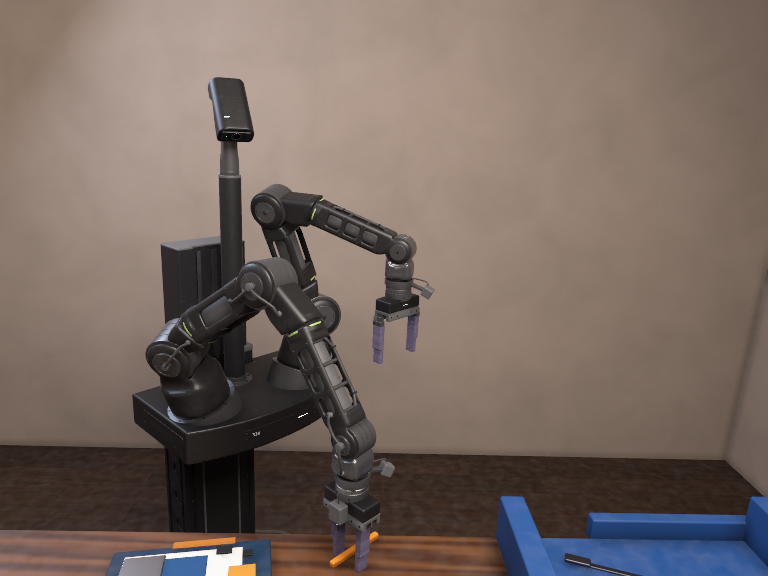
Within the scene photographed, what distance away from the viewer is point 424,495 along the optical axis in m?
2.613

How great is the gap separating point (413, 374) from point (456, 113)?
121.6 centimetres

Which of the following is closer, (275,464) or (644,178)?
(644,178)

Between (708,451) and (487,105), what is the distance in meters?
2.076

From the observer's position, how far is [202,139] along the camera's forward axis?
98.64 inches

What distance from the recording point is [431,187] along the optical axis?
2592mm

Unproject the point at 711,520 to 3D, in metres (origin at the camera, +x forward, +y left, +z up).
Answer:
(1.245, -0.694, -0.493)

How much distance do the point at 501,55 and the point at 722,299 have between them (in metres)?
1.545

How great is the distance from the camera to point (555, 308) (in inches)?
108.77

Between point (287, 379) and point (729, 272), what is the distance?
2.257m

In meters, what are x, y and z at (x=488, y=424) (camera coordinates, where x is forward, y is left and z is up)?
(2.914, -0.518, -0.677)

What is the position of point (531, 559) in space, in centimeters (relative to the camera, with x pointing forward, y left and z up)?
(103.7, -26.0, -47.9)

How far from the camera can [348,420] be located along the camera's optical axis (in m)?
1.061

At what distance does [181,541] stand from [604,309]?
218.1 cm

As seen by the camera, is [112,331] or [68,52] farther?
[112,331]

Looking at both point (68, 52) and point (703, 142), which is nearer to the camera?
point (68, 52)

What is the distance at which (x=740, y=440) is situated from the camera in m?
2.898

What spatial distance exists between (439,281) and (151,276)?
130.8 cm

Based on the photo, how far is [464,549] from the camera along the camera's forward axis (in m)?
1.213

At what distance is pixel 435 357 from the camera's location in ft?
9.215

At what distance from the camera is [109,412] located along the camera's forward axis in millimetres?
2829
